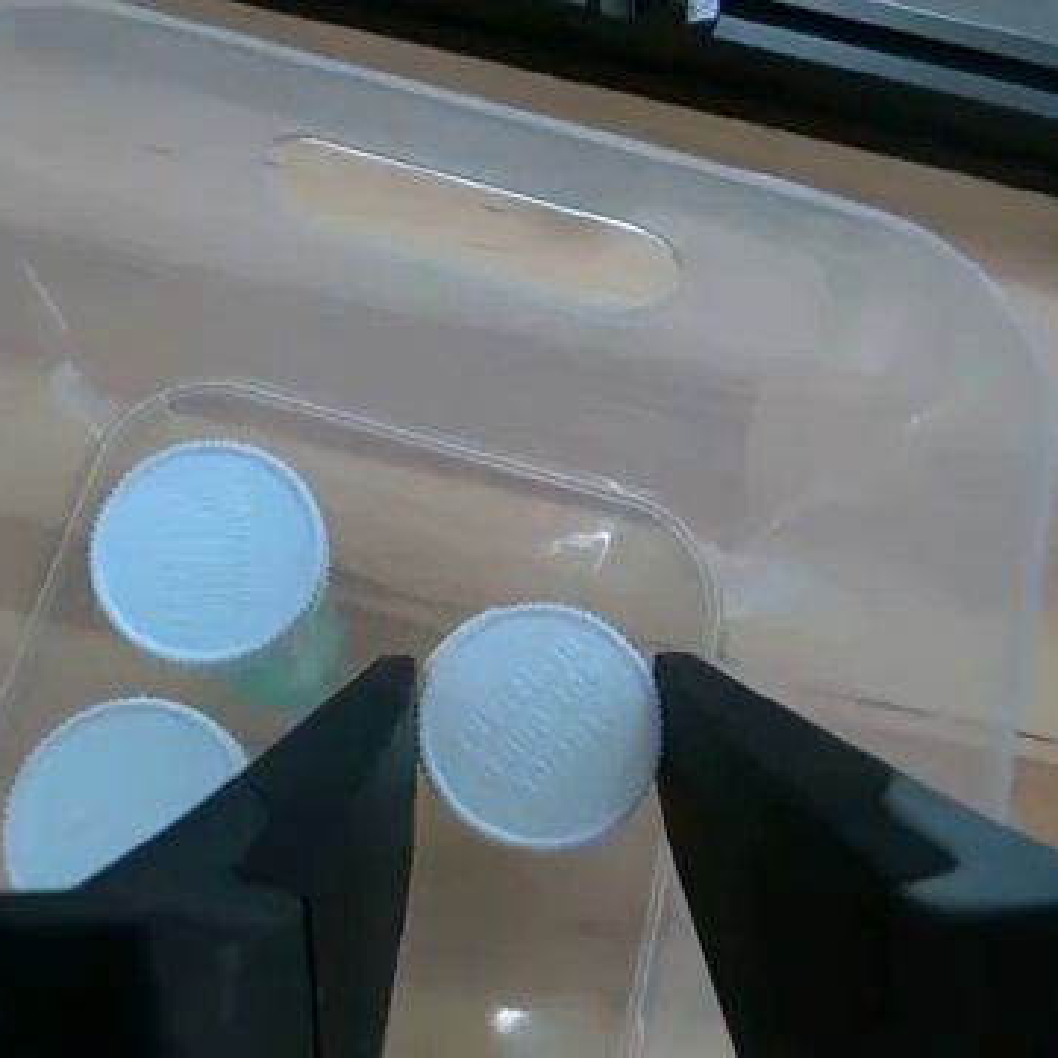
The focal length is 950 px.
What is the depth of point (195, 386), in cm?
18.5
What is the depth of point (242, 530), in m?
0.109
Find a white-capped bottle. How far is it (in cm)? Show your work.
Location: (533, 724)
Endpoints: (539, 603), (539, 850)
Size in the image = 850 - 603 = 247 px
Actual size ~ 2.6 cm
Distance = focal length * actual size / size in the image = 950 * 2.6 / 247 = 10.0 cm
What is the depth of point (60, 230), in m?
0.191
